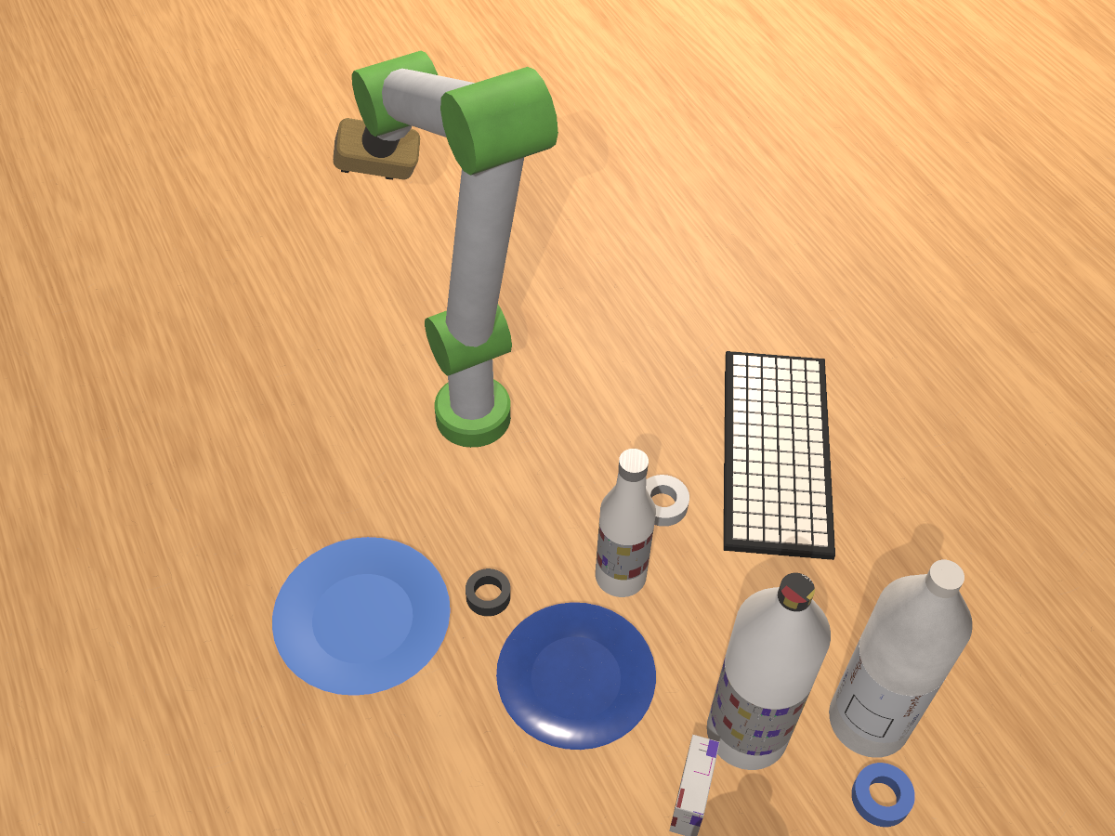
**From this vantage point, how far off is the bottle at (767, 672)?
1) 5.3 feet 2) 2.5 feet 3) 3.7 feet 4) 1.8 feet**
3

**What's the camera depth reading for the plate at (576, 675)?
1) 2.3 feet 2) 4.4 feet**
2

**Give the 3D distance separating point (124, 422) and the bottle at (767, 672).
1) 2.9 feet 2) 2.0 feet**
1

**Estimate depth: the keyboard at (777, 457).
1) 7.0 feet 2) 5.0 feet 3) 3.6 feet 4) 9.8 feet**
2

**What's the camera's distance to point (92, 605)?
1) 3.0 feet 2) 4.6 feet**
2

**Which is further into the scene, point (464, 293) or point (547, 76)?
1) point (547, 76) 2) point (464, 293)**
1

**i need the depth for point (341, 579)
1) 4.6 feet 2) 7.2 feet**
1

